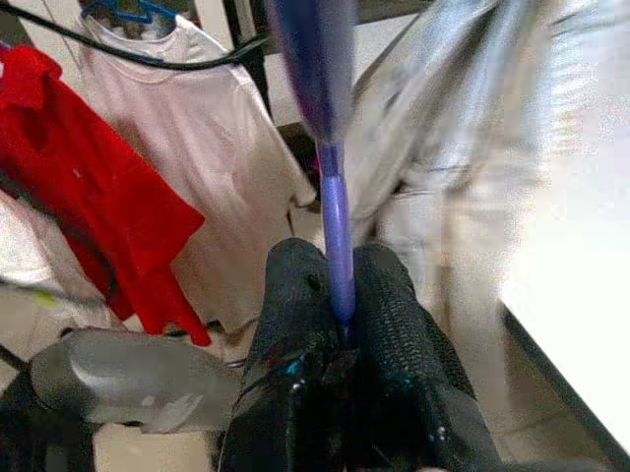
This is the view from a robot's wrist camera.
[INFO] the spot at pixel x=83, y=260 distance to camera (m): 0.604
[INFO] the spot at pixel x=293, y=193 distance to camera (m): 0.608
[INFO] the spot at pixel x=243, y=119 distance to camera (m): 0.513
[INFO] the spot at pixel x=292, y=322 distance to camera (m): 0.067
